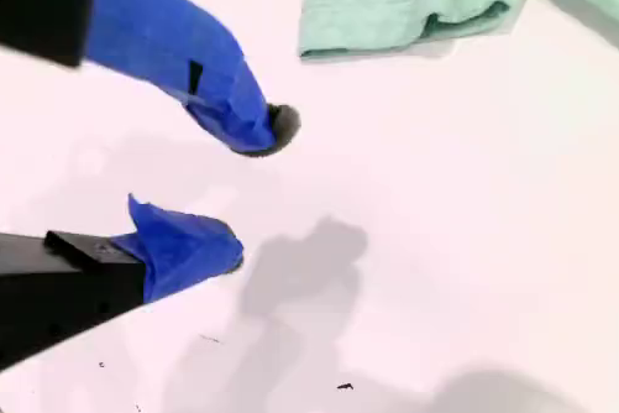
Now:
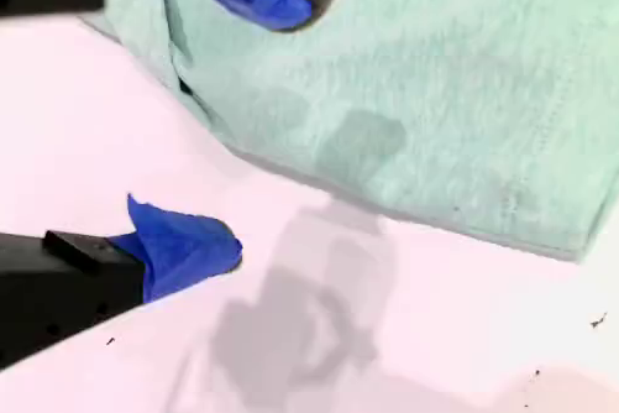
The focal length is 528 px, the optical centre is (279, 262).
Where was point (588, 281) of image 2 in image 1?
out of view
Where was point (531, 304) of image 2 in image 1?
out of view
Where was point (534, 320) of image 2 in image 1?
out of view
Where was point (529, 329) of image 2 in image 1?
out of view
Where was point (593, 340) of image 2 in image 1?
out of view
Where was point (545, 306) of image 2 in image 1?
out of view
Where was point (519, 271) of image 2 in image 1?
out of view
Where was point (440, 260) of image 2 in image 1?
out of view
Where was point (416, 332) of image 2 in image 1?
out of view
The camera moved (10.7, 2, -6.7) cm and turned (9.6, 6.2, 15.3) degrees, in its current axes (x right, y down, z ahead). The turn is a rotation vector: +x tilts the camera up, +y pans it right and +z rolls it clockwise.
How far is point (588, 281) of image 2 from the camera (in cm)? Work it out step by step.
Same point in image 1: out of view, so can't triangulate
Depth ≈ 13.5 cm
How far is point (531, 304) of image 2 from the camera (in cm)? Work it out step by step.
Same point in image 1: out of view, so can't triangulate
Depth ≈ 14.1 cm
